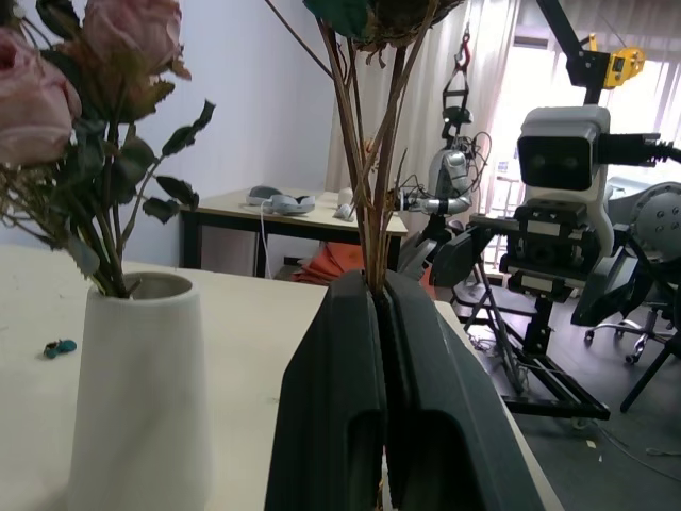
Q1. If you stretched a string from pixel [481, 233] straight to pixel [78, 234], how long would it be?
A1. About 9.2 in, straight-line.

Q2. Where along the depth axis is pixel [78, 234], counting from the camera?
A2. Its depth is about 7.7 in.

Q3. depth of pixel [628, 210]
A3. 11.8 in from the camera.

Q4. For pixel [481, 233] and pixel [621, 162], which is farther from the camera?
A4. Pixel [481, 233] is deeper.

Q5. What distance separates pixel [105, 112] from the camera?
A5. Close to 7.4 in.

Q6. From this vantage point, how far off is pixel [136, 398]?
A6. Roughly 8.6 in from the viewpoint.

